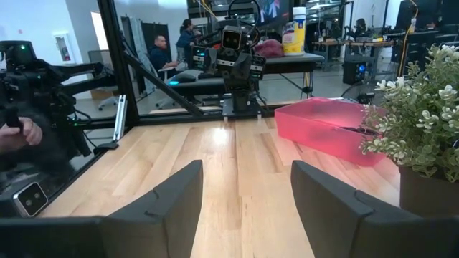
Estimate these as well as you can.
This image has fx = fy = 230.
(1) In the photo, does the small potted plant located at column 417, row 122 appear to the left of the hand? Write 1 for yes and 0 for no.
Solution: 0
(2) What's the lateral misalignment of the pink bin located at column 320, row 133 relative to the jaws?
Solution: right 18.7 cm
